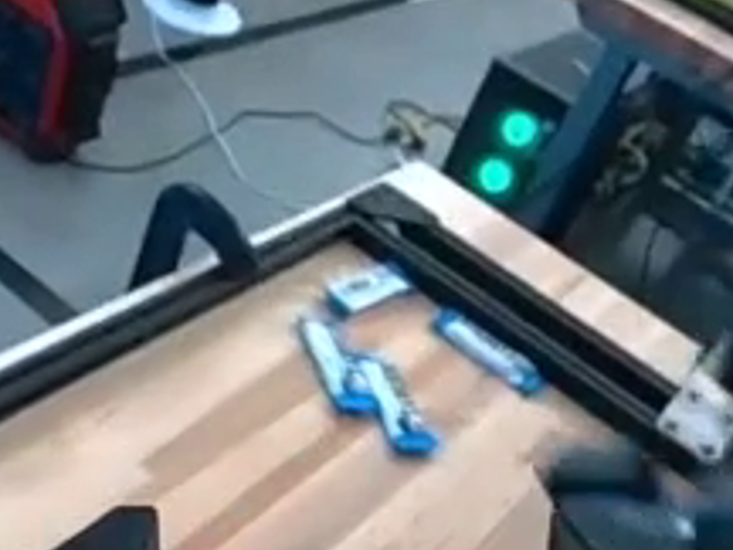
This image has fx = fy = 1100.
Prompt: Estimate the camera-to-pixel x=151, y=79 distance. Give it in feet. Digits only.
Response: 9.6

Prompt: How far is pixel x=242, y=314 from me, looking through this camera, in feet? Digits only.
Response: 2.6

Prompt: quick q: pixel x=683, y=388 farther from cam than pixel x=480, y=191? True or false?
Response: false

